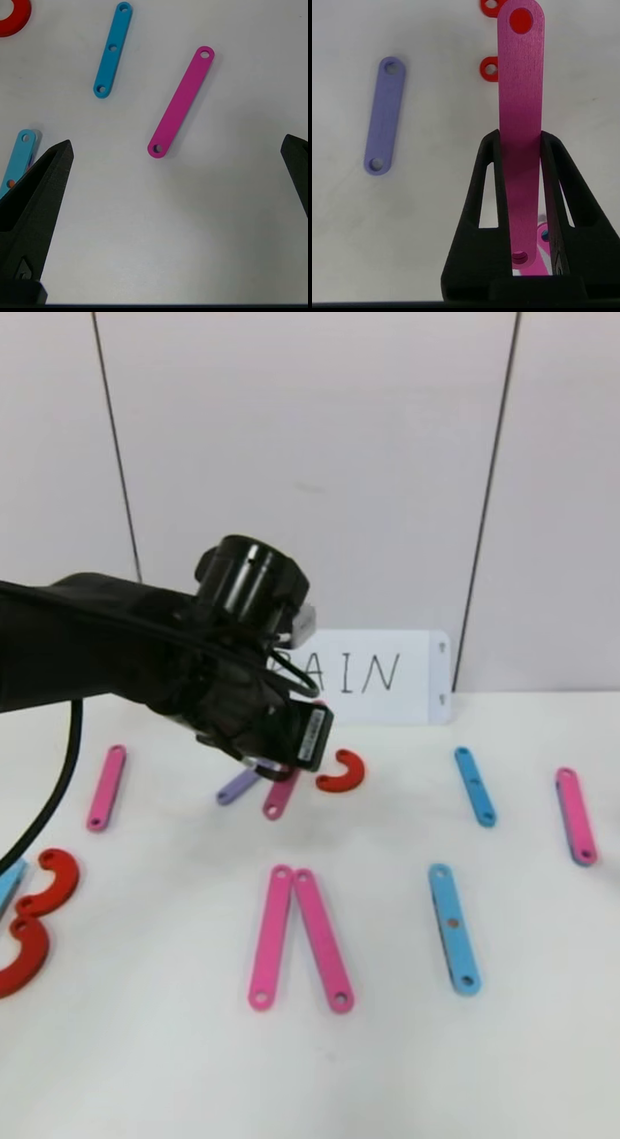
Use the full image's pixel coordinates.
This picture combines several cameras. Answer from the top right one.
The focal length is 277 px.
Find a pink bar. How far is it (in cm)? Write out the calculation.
Location: (521, 106)
Endpoints: (500, 138), (540, 137)
Apparent size = √((540 - 500)² + (138 - 137)²) = 40 px
Physical size ≈ 1.7 cm
Distance from the camera = focal length · physical size / apparent size = 277 · 1.7 / 40 = 11.8 cm
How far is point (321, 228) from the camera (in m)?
0.203
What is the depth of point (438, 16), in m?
0.214
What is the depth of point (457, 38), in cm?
21.5
